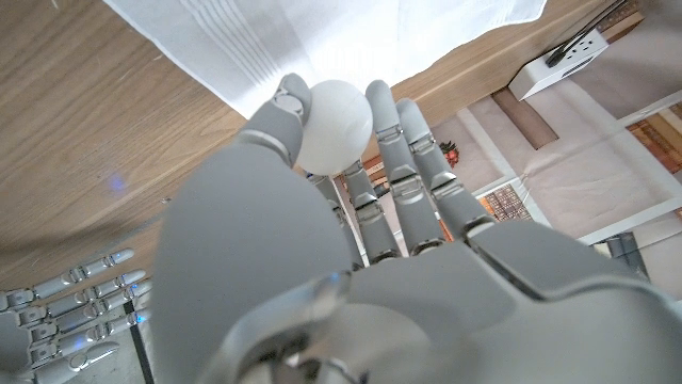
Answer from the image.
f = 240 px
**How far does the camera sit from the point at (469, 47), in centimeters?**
Around 35.3 cm.

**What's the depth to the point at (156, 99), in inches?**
Around 8.4 in.

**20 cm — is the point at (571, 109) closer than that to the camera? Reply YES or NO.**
NO.

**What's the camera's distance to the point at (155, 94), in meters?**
Around 0.208 m.

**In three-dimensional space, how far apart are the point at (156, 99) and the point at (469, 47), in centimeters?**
Around 40.6 cm.

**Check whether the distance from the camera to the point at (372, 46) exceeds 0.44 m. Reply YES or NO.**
NO.

